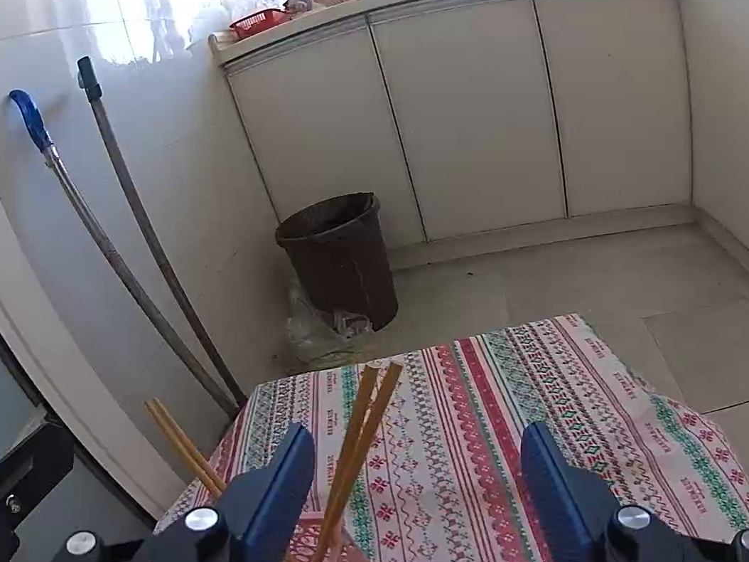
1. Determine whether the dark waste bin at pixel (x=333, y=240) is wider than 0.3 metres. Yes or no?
no
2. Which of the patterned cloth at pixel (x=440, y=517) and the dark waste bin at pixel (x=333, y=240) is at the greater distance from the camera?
the dark waste bin
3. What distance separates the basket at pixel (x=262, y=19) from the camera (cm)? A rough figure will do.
roughly 92 centimetres
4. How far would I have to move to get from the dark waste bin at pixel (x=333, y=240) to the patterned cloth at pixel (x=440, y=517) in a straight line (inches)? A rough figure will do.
roughly 27 inches
